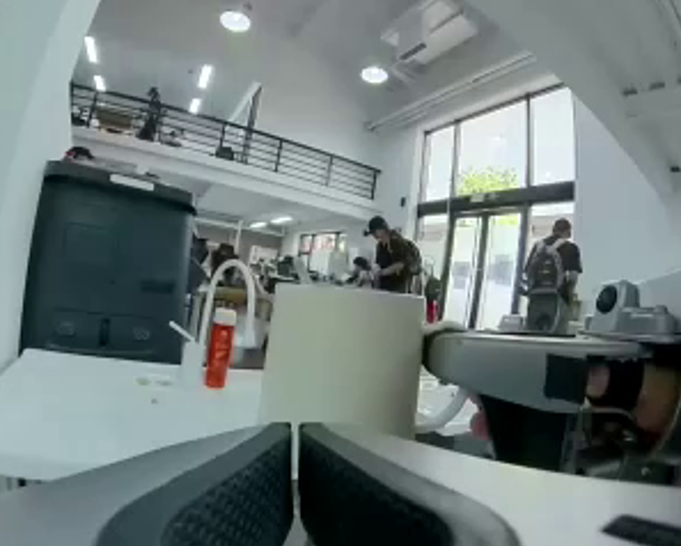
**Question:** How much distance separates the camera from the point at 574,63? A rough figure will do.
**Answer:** It's 1.84 meters away.

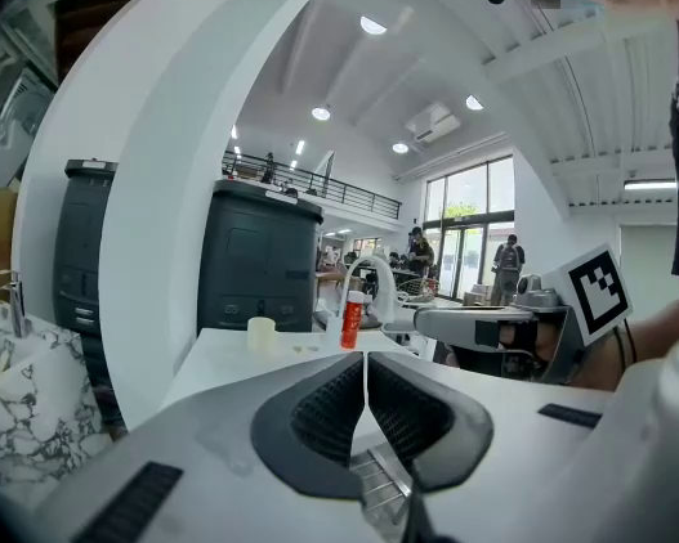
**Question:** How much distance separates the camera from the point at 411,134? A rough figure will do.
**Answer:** It's 5.08 meters away.

